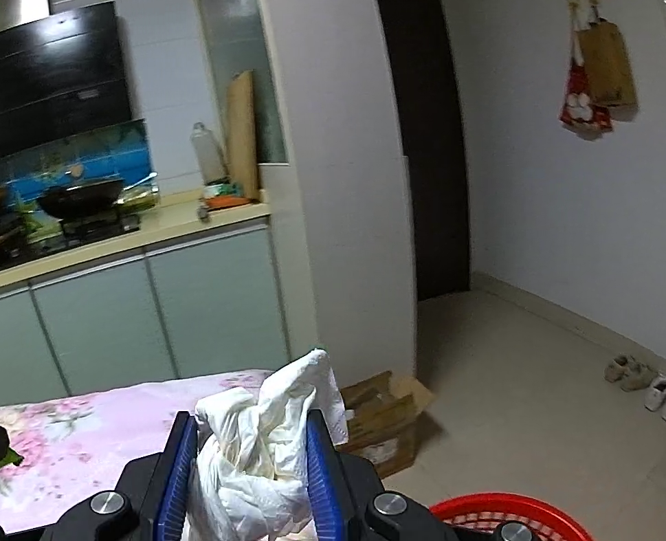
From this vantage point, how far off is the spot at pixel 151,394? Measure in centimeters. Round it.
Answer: Roughly 49 centimeters.
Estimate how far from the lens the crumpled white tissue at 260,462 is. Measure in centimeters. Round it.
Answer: The camera is 11 centimeters from the crumpled white tissue at 260,462.
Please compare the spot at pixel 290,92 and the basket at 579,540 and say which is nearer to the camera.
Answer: The basket at 579,540 is closest.
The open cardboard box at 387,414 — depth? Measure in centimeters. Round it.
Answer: I'd say 112 centimeters.
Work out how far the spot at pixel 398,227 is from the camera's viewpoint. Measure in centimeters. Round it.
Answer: The camera is 116 centimeters from the spot at pixel 398,227.
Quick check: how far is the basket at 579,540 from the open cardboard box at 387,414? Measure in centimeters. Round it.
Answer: It comes to 89 centimeters.
